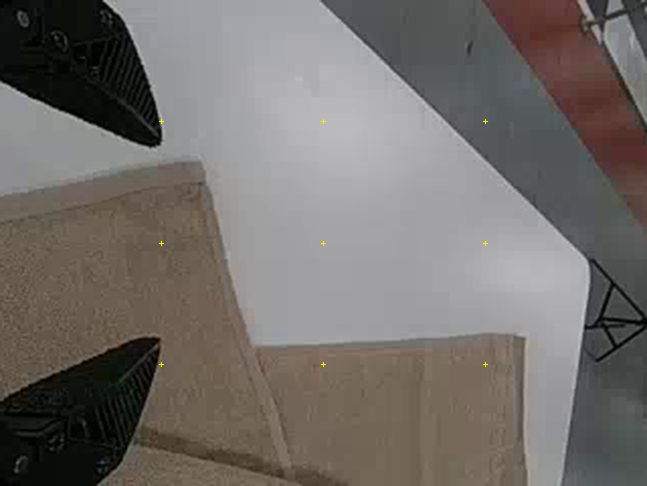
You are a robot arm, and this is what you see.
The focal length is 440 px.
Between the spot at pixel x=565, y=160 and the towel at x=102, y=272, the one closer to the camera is the towel at x=102, y=272.
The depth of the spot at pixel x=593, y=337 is 2.85 metres.
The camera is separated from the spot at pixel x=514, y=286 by 0.61 metres.
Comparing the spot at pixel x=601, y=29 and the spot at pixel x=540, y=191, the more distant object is the spot at pixel x=601, y=29.
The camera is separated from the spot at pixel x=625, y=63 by 3.44 metres.
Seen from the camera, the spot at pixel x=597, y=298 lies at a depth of 2.90 metres.
